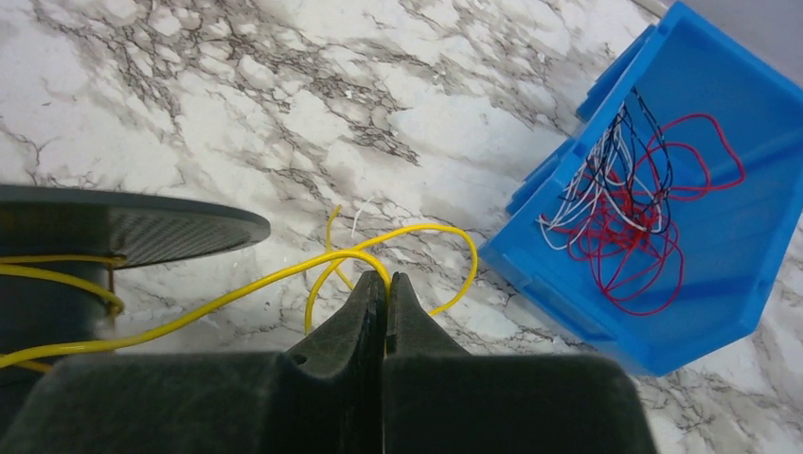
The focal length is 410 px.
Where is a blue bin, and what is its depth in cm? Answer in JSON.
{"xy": [692, 71], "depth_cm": 33.5}
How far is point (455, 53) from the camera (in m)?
0.404
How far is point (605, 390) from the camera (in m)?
0.032
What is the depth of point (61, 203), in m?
0.091
